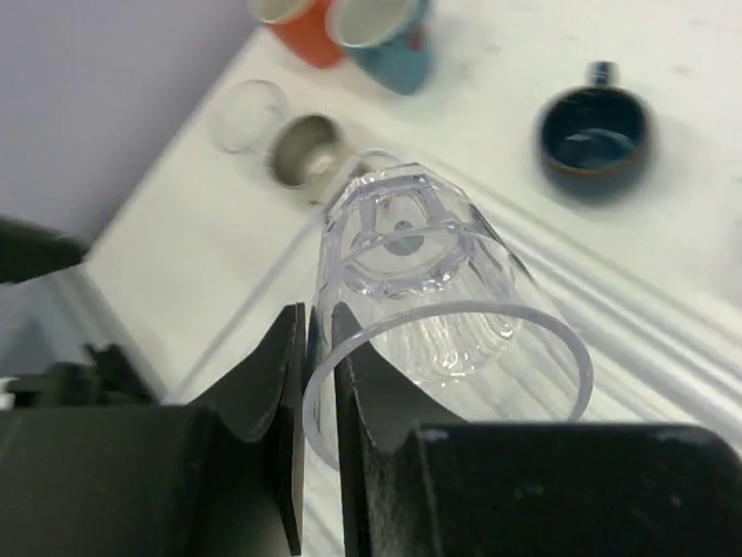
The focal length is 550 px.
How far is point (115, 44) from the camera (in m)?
0.640
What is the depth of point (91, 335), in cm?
66.4
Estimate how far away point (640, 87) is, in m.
0.452
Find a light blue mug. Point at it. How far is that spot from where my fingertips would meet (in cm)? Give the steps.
Where the fingertips would meet: pixel (319, 307), depth ≈ 14.9 cm
Light blue mug: pixel (379, 22), depth ≈ 51.8 cm
Forward = object depth − fingertip depth = 51.8 − 14.9 = 36.9 cm
Right of the fingertips ≈ 5.4 cm
Down from the fingertips ≈ -22.8 cm
Distance = √(forward² + right² + down²) = √(36.9² + 5.4² + (-22.8)²) = 43.7 cm
